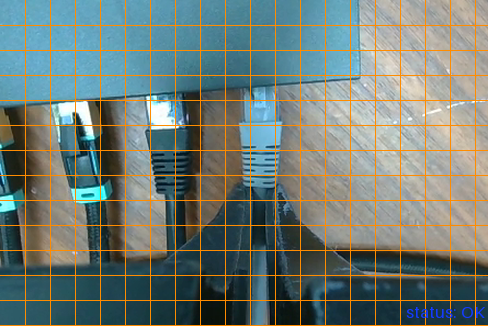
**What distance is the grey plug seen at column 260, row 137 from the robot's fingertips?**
1.0 in

